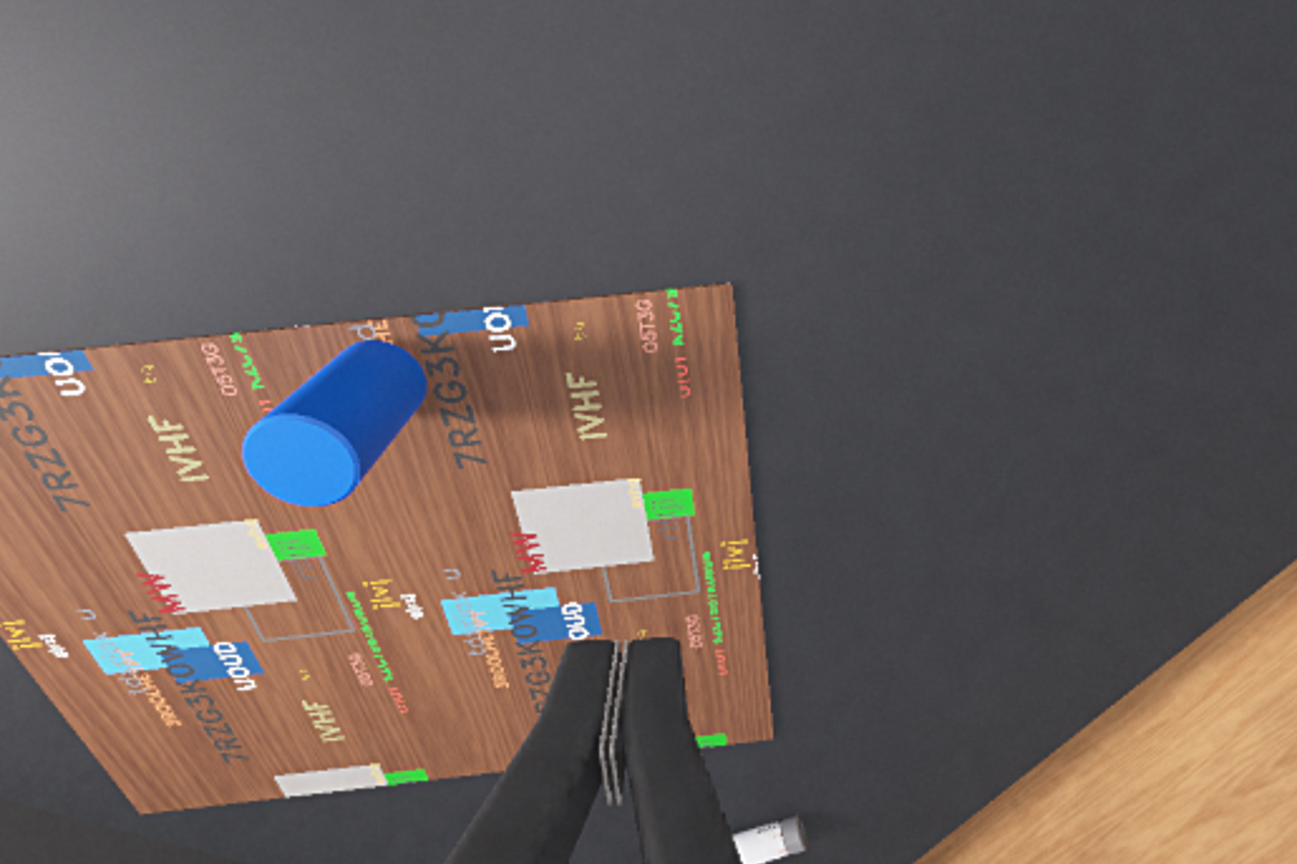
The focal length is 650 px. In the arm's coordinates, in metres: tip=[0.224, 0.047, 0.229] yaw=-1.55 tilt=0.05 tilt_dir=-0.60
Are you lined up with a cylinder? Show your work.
Cylinder: at (336, 424)
Where the gripper would land: (658, 363)
Error right in the image ~ -0.095 m
Error up in the image ~ 0.008 m (measured in the arm's xy plane; from this camera angle, the point appears below the landing spot)
Image right, in the arm's axes = (cos(yaw), sin(yaw)) = (cos(-1.55), sin(-1.55)) = (0.021, -1.000)
Image up, in the arm's axes = (-sin(yaw), cos(yaw)) = (1.000, 0.021)
Move = error right * image right + error up * image up = -0.095 * (0.021, -1.000) + 0.008 * (1.000, 0.021) = (0.006, 0.095) m
Target = tip + move = (0.224, 0.047) + (0.006, 0.095) = (0.230, 0.142) m
Distance to move = sqrt(0.006**2 + 0.095**2) = 0.095 m
Lined up (within 0.02 m)? 0.095 >= 0.02, so no
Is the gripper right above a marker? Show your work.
Marker: at (764, 842)
Where the gripper would land: (658, 363)
Error right in the image ~ 0.047 m
Error up in the image ~ -0.307 m
Image right, in the arm's axes = (cos(yaw), sin(yaw)) = (cos(-1.55), sin(-1.55)) = (0.021, -1.000)
Image up, in the arm's axes = (-sin(yaw), cos(yaw)) = (1.000, 0.021)
Move = error right * image right + error up * image up = 0.047 * (0.021, -1.000) + (-0.307) * (1.000, 0.021) = (-0.306, -0.053) m
Target = tip + move = (0.224, 0.047) + (-0.306, -0.053) = (-0.082, -0.006) m
Distance to move = sqrt((-0.306)**2 + (-0.053)**2) = 0.311 m
Lined up (within 0.02 m)? 0.311 >= 0.02, so no
